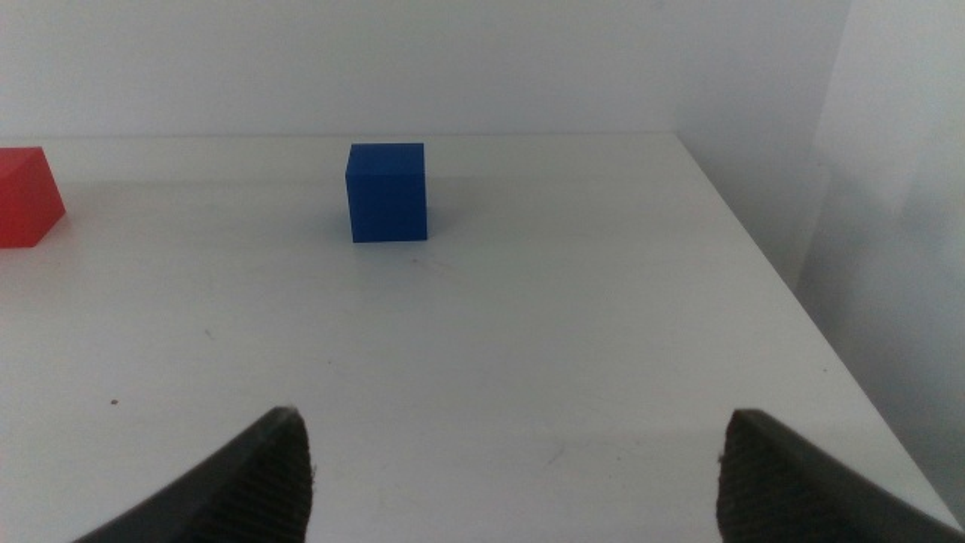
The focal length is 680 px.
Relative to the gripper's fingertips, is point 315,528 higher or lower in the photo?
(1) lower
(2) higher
1
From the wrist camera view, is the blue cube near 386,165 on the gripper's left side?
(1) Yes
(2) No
1
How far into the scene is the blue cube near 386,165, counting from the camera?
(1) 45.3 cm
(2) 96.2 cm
1
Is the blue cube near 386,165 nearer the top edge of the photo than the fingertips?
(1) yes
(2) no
1
